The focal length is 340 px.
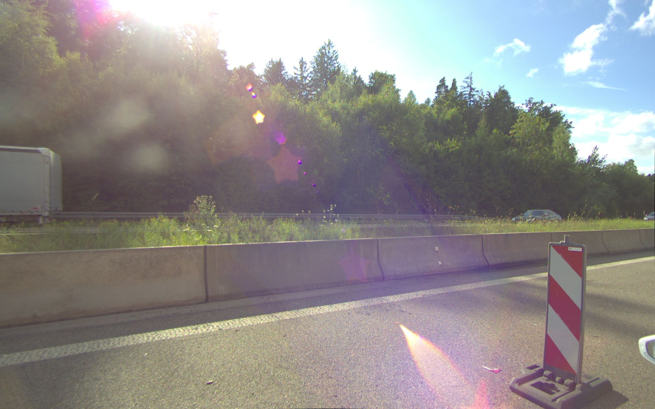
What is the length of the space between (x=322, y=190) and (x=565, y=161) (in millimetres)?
41144

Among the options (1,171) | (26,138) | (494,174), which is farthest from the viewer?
(494,174)

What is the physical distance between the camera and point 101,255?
15.4 ft

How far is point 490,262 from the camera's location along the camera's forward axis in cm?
888

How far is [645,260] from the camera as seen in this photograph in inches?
390

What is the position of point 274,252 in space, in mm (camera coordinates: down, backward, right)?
(771, -5991, -990)

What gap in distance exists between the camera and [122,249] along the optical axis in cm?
482

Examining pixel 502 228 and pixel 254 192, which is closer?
pixel 502 228

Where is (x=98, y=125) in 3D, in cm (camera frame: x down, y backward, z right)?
(-516, -2225, -1532)

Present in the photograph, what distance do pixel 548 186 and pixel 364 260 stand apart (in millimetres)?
54695

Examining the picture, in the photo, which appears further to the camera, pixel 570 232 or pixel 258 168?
pixel 258 168

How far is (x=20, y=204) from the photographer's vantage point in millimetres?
12890

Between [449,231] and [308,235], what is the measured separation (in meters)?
4.35

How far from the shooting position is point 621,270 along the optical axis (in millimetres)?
8288

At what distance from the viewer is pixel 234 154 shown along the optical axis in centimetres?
2668

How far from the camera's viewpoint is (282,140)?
93.9 feet

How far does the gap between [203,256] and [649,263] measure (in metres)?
11.6

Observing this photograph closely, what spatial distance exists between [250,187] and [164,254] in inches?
895

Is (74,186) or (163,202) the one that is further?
(163,202)

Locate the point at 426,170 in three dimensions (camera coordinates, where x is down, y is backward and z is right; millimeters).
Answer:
(-4179, -40420, 11671)

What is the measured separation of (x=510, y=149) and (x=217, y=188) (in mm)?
43314

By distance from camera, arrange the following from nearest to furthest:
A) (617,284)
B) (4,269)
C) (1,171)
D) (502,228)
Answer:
(4,269)
(617,284)
(502,228)
(1,171)

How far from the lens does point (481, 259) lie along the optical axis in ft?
28.5
